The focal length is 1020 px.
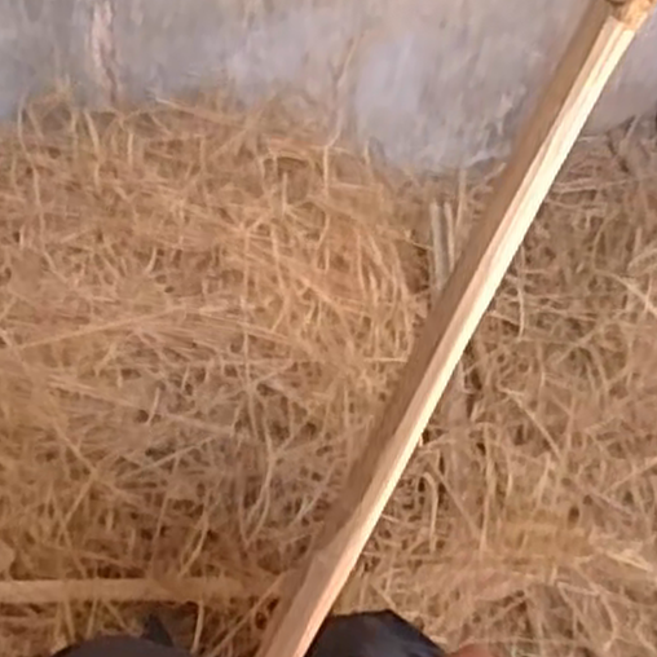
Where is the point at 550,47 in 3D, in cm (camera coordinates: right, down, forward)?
(26.2, -33.3, 121.7)

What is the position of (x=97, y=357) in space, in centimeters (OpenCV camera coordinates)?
(-21.6, 2.7, 94.0)

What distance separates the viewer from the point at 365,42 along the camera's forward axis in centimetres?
111.8

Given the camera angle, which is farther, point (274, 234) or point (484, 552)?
point (274, 234)

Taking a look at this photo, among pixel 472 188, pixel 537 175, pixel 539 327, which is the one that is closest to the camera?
pixel 537 175

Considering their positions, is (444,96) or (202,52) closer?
(202,52)

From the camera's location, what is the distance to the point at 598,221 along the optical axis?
1289mm

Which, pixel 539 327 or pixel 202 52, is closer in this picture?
pixel 202 52

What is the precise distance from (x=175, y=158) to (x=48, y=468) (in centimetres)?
32.5

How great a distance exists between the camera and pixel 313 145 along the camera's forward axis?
3.413ft

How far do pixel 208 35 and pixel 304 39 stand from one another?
10.9 centimetres

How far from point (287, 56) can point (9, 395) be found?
462 mm

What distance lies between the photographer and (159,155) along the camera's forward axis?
99.6 centimetres

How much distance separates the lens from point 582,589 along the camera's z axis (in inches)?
37.26

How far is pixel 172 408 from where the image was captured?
0.96 meters

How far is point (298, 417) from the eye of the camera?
96.1cm

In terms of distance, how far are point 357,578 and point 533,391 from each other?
0.30 metres

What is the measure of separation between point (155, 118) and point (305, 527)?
17.07 inches

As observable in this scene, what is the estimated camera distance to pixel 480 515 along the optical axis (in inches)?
35.39

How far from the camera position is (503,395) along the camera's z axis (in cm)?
103.9

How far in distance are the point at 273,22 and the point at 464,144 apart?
1.180ft

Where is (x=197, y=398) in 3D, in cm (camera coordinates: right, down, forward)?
(-12.6, 6.7, 96.5)

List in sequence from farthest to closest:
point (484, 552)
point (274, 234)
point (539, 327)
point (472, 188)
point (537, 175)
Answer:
point (472, 188), point (539, 327), point (274, 234), point (484, 552), point (537, 175)
